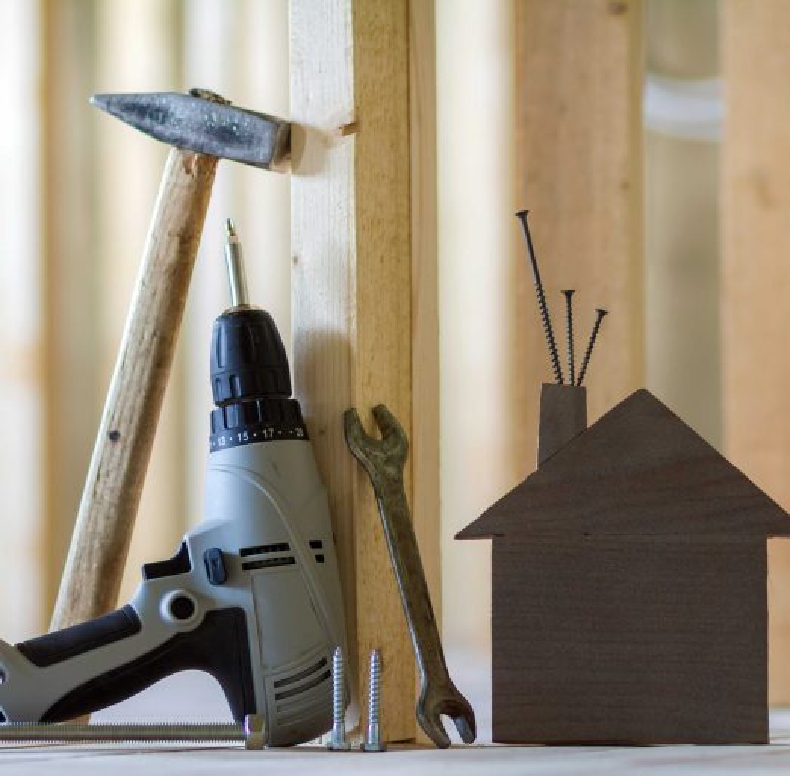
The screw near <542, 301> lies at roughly 1.023 meters from the camera.
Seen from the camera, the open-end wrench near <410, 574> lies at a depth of 1.013 meters.
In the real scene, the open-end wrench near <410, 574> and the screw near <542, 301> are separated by 0.144 meters, point to point.
